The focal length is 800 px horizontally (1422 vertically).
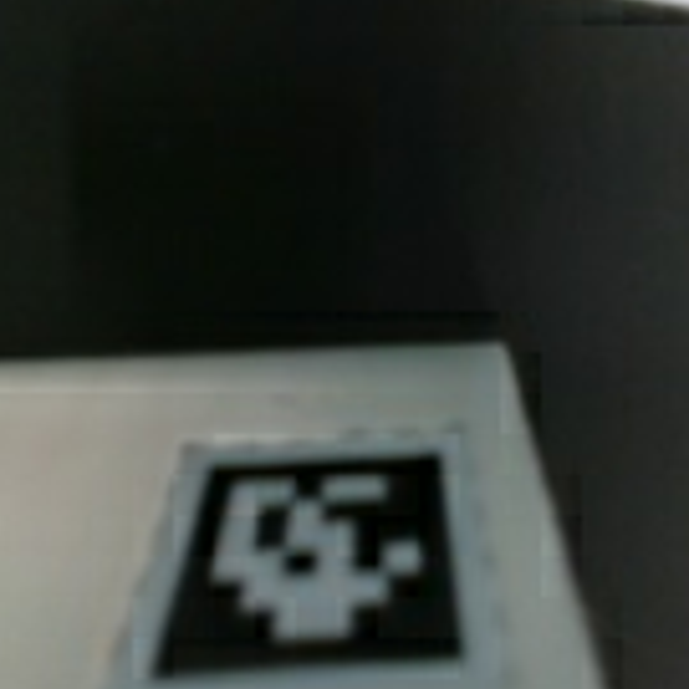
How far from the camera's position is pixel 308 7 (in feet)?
0.27

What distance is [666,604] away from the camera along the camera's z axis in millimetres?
91

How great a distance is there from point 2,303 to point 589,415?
6.3 cm

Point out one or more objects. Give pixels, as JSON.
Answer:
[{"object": "tag", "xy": [313, 563]}]

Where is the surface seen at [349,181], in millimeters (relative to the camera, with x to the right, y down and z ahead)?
(1, -10, 84)

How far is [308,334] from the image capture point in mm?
87

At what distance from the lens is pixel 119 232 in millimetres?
86

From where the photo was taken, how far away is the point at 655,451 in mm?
88

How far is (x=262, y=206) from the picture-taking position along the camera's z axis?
0.278 feet

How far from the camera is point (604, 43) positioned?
0.265 feet

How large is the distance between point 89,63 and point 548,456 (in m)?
0.05

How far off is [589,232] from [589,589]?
0.02 metres

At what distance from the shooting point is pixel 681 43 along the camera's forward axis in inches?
3.17

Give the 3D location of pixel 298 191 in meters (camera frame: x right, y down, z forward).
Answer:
(-0.005, -0.009, 0.084)

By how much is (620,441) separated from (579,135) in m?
0.02
